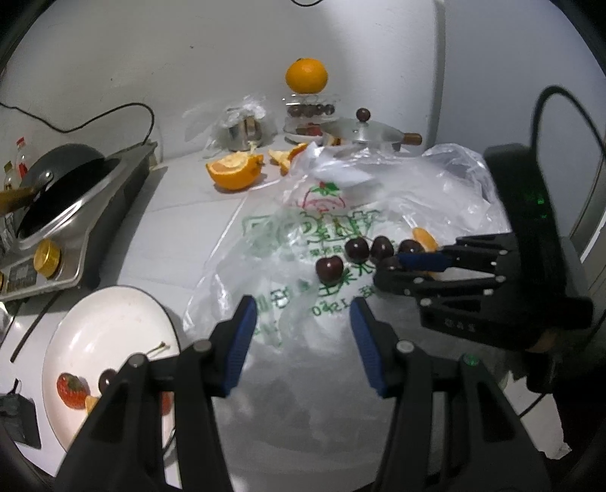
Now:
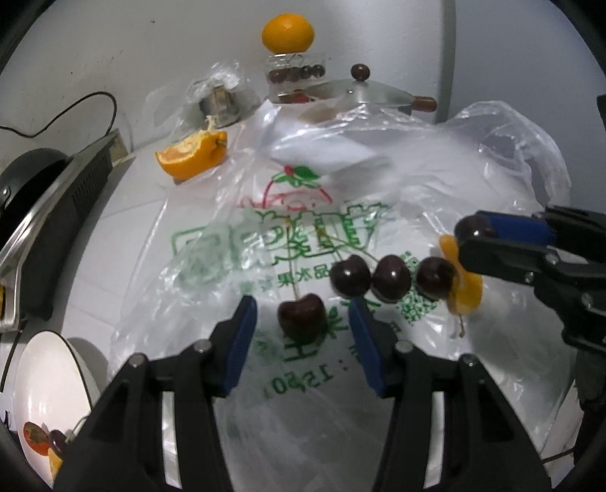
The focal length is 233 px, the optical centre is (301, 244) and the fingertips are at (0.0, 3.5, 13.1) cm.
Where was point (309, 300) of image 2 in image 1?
[334, 258]
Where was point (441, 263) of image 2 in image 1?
[414, 243]
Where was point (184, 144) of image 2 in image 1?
[225, 160]
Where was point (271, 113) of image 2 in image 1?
[316, 150]
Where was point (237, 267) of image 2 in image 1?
[284, 245]
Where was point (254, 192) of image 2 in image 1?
[299, 197]
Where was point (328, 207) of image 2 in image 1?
[342, 210]
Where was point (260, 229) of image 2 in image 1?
[298, 222]
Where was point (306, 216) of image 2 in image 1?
[326, 217]
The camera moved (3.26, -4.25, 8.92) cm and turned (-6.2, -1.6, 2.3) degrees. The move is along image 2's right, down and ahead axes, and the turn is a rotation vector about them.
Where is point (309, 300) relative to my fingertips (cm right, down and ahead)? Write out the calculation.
Same point in image 1: (334, 258)
Lens distortion: small
Without the rotation = (334, 258) rotated by (6.2, 1.6, -2.3) degrees = (341, 231)
Disparity in y = 231 - 300 = -69 px
Pixels from centre = 231 - 244 = -13 px
Depth = (focal length · move down - pixels from centre · move ahead) / disparity = (233 · (-4.25) - (-13) · 8.92) / (-69) = (-990.25 - (-115.96)) / (-69) = -874.29 / (-69) = 12.7 cm
Right of the camera = (x - centre x) · depth / focal length = (309 - 301) · 12.7 / 233 = 0.4 cm
Down from the camera = (y - centre y) · depth / focal length = (300 - 244) · 12.7 / 233 = 3.1 cm
From the fingertips = (right, down, depth) - fingertips = (0.4, 3.1, 12.7) - (0.0, 3.5, 13.1) = (0.4, -0.4, -0.4) cm
If I closed now, would that point be between the fingertips? yes
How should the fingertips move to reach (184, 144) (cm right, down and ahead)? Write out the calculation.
Same point in image 1: (225, 160)
Lens distortion: too large to triangulate
Estimated depth ≈ 24.9 cm
Right of the camera ≈ -14.9 cm
Down from the camera ≈ -12.8 cm
From the fingertips = (right, down, depth) - fingertips = (-14.9, -12.8, 24.9) - (0.0, 3.5, 13.1) = (-14.9, -16.3, 11.8) cm
If I closed now, would that point be between the fingertips? no
